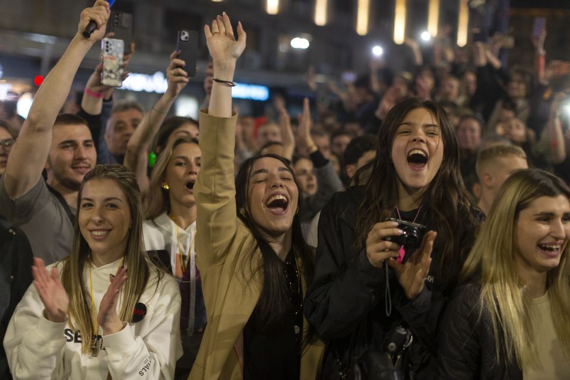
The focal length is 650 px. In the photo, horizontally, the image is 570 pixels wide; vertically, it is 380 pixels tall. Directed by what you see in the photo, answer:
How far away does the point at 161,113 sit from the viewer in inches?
153

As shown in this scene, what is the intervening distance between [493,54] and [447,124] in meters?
5.27

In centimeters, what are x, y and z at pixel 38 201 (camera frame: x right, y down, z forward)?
(-122, 6, 321)

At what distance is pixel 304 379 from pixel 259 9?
25.0 metres

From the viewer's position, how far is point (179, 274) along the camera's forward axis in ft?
11.2

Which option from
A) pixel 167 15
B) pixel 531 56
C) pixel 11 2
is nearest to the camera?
pixel 531 56

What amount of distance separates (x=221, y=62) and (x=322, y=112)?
8466 millimetres

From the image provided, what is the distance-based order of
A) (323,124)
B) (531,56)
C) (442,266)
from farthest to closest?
1. (323,124)
2. (531,56)
3. (442,266)

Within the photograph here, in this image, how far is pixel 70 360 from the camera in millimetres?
2604

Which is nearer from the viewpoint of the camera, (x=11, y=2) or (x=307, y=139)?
(x=307, y=139)

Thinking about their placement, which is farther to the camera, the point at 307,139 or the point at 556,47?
the point at 556,47

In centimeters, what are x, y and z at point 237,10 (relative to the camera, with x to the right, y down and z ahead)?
(-184, -699, 2531)

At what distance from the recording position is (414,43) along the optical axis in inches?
413

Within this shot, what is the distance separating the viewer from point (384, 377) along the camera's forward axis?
7.34ft

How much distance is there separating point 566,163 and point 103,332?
4.65 m

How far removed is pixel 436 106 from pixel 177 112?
21465mm

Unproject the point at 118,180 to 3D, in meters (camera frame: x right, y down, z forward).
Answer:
(-0.73, -0.04, 2.83)

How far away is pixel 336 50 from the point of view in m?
30.3

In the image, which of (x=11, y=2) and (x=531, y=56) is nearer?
(x=531, y=56)

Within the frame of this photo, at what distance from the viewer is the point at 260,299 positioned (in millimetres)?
2717

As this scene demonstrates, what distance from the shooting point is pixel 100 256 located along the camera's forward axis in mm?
2801

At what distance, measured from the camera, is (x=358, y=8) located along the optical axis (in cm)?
3098

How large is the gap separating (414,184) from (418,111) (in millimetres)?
314
